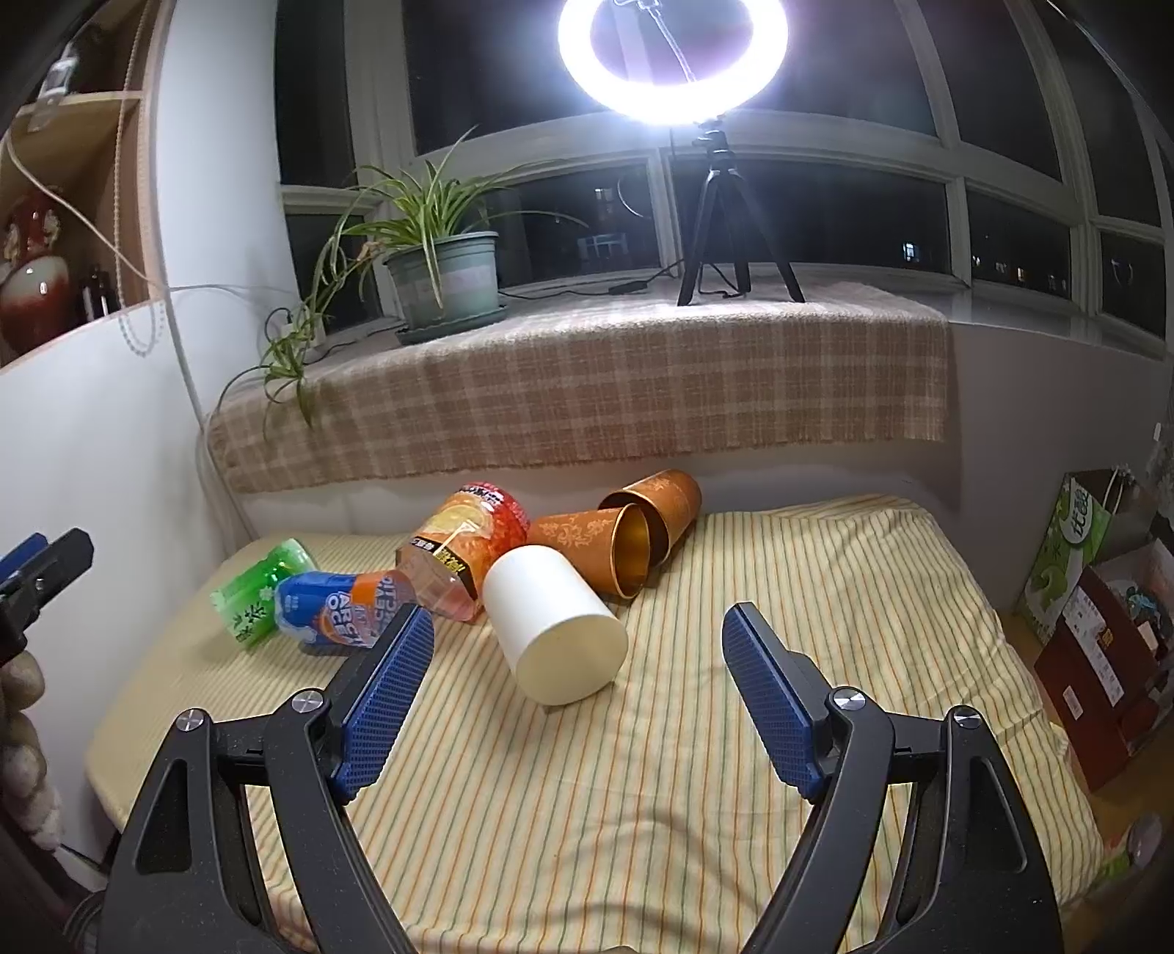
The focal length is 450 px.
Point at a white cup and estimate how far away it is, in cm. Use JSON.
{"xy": [564, 643], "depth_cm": 24.8}
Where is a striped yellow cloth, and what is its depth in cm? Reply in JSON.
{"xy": [633, 816], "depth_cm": 19.4}
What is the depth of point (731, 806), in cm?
18.7
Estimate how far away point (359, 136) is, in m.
0.83
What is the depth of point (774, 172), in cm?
85.0
